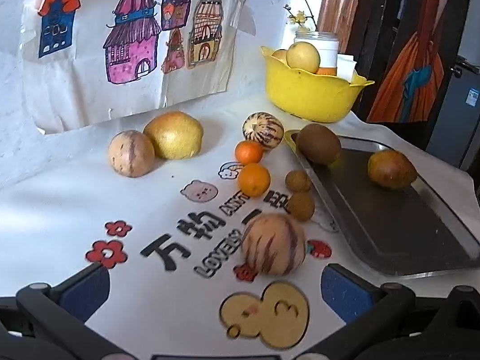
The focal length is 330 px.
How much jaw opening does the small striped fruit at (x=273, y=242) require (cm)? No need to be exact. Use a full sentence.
The width of the small striped fruit at (x=273, y=242) is 5 centimeters.
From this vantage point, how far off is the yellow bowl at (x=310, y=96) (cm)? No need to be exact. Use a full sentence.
The distance between the lens and the yellow bowl at (x=310, y=96) is 52 centimeters.
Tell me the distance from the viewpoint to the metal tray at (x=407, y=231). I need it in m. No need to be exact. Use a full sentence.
Seen from the camera, the metal tray at (x=407, y=231) lies at a depth of 0.33 meters.
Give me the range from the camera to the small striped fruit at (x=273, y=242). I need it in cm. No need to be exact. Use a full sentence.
Relative to the camera, the small striped fruit at (x=273, y=242) sits at a depth of 23 centimeters.
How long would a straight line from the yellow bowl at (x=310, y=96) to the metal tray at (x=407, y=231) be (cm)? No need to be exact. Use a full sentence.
The straight-line distance between the yellow bowl at (x=310, y=96) and the metal tray at (x=407, y=231) is 29 centimeters.
